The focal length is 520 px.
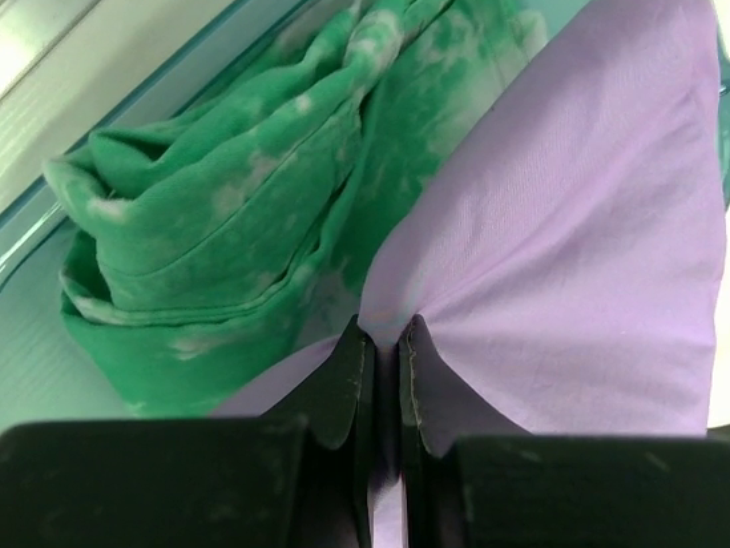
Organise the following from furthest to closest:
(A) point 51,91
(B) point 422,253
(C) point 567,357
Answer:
(A) point 51,91, (C) point 567,357, (B) point 422,253

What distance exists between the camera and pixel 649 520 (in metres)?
0.03

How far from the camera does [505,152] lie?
14.8cm

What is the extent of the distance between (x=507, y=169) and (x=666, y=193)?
0.304 ft

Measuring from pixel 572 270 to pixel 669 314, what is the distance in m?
0.07

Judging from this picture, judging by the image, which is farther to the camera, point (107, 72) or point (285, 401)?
point (107, 72)

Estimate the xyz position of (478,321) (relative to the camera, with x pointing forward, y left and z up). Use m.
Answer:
(0.159, -0.035, -0.014)

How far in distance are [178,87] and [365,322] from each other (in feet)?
0.56

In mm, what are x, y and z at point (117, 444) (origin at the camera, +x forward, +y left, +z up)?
(34, 16, -11)

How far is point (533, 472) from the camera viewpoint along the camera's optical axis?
0.104 ft

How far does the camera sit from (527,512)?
30 mm

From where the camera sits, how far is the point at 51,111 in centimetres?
22.6

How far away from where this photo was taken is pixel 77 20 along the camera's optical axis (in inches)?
8.82

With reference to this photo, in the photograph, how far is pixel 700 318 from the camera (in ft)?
0.73

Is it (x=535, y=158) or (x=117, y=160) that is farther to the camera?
(x=117, y=160)

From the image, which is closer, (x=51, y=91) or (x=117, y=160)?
(x=117, y=160)

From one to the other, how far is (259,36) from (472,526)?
0.26 m

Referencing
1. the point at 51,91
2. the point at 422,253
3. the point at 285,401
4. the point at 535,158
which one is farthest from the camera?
the point at 51,91

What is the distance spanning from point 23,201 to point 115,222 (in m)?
0.07

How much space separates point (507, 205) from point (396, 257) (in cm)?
4.1

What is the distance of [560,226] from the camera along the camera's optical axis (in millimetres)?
174

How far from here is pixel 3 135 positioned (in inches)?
8.73

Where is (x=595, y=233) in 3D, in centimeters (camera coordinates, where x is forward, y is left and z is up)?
(18.5, -8.4, 1.5)
